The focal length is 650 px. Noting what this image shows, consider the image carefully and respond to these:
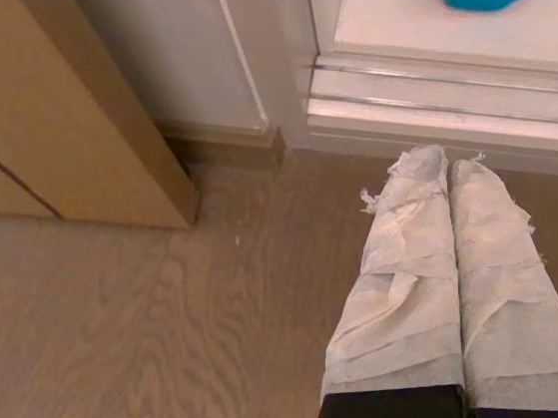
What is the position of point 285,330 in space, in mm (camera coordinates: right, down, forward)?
(10, 137, 741)

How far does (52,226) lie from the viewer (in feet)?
2.762

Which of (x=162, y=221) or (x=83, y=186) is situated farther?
(x=162, y=221)

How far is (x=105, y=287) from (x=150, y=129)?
9.29 inches

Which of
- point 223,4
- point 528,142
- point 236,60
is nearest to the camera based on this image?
point 223,4

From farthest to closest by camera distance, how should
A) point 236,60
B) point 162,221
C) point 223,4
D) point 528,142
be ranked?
point 162,221 > point 528,142 > point 236,60 > point 223,4

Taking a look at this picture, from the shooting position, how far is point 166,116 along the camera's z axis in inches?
30.57

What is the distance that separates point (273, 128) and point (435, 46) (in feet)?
0.726

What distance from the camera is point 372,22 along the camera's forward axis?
0.798 metres

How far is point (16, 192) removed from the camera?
2.502ft

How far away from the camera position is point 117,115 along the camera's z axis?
1.931 ft

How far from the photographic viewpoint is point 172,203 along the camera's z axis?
73.0 cm

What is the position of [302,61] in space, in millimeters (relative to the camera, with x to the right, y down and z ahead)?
(29, -166, 729)

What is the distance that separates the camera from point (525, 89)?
735 millimetres

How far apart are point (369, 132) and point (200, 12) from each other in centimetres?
26.1

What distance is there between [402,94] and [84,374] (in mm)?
481

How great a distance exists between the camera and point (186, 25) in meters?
0.623

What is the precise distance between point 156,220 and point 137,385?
7.30 inches

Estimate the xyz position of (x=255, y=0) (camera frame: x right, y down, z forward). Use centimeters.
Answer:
(-2.0, -18.8, 59.1)

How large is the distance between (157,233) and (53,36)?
0.365m

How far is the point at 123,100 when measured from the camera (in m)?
0.598

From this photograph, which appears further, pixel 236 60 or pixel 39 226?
pixel 39 226

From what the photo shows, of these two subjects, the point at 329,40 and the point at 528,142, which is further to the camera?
the point at 329,40
